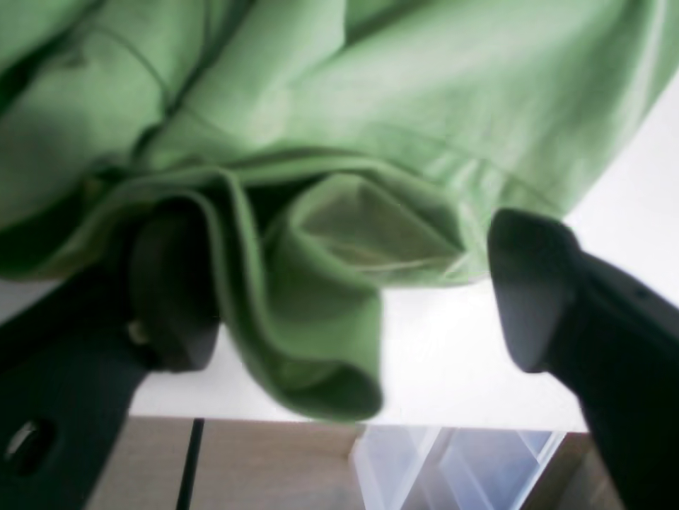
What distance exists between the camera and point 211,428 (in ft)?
3.54

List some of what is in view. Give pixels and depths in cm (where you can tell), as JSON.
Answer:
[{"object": "shirt", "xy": [327, 297], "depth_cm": 8.4}, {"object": "clear bin", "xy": [454, 461]}]

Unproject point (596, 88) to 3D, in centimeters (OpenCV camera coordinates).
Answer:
(8.4, -5.4, 12.2)

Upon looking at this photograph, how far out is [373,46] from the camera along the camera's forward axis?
0.10 meters

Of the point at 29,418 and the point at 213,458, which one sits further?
the point at 213,458

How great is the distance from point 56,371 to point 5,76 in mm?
60

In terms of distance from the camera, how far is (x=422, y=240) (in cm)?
10.1

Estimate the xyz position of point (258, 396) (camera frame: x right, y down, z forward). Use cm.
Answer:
(-3.1, 5.5, 15.2)

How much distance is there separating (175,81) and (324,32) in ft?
0.13

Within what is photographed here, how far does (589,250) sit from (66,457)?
173 millimetres

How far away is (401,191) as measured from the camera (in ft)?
0.32

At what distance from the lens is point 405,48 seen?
0.10 m

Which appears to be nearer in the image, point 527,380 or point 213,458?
point 527,380

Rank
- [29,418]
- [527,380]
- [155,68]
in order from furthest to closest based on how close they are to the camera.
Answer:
1. [527,380]
2. [155,68]
3. [29,418]

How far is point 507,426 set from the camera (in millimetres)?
184

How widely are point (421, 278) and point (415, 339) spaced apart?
5.3 centimetres

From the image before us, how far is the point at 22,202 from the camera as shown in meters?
0.08

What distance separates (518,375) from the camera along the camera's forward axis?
17.1 centimetres
